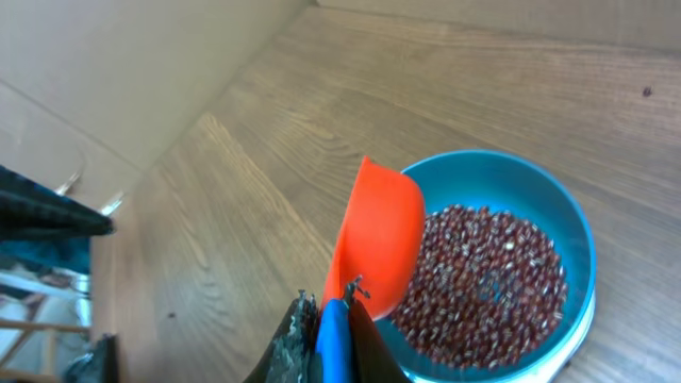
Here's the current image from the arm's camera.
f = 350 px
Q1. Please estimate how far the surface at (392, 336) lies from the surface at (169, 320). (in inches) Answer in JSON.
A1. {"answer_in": 16.1}

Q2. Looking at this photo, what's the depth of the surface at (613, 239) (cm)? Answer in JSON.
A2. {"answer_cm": 27.8}

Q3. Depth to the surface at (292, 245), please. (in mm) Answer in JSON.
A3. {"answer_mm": 470}

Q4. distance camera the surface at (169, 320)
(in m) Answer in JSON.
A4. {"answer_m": 0.526}

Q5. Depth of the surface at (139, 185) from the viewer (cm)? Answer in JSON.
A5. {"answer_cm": 87.0}

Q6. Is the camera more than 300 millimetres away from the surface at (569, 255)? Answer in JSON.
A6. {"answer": false}

